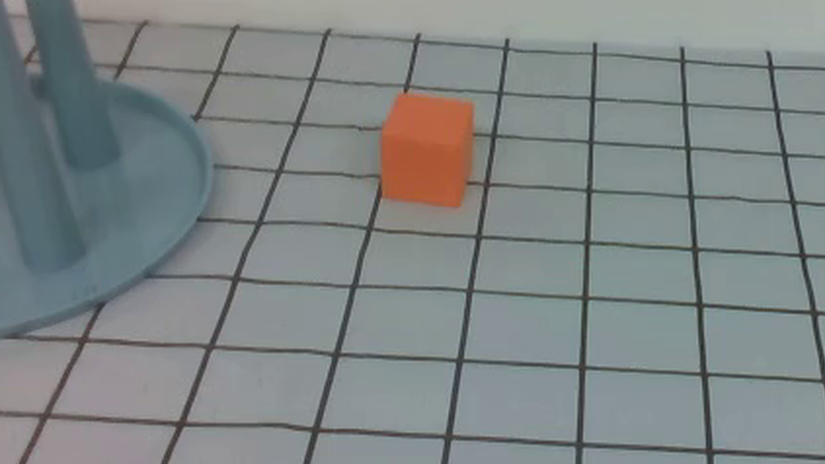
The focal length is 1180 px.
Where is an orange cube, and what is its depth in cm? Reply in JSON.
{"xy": [430, 131], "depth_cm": 53.4}
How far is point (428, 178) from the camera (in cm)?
54.2
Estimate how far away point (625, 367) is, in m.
0.478
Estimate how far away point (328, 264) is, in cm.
51.1
